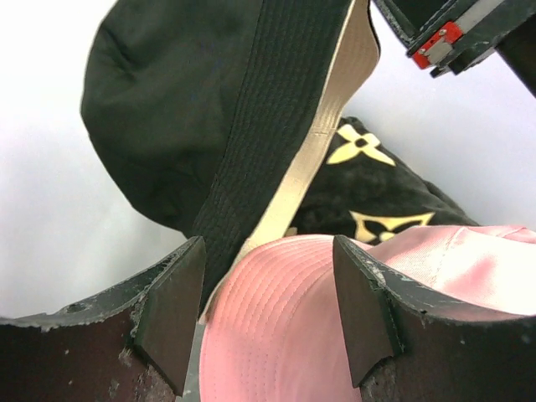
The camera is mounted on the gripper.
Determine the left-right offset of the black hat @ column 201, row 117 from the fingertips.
left by 3.5 centimetres
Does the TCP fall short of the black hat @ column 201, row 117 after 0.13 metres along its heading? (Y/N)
N
